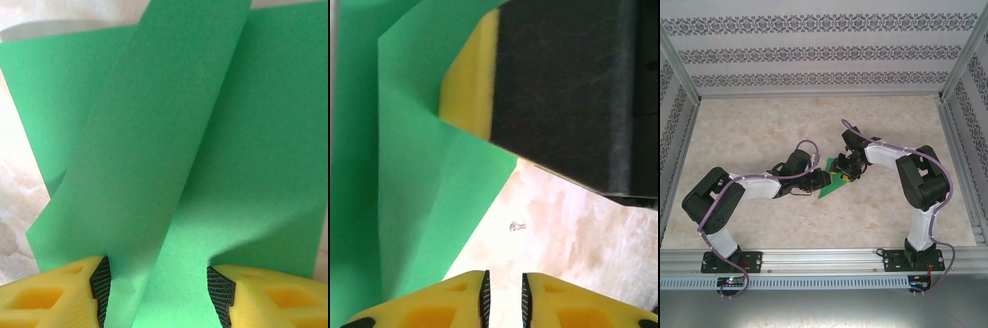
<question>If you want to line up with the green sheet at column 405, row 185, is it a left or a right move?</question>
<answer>I'd say left.</answer>
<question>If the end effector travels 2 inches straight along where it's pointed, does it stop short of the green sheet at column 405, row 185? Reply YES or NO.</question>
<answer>NO</answer>
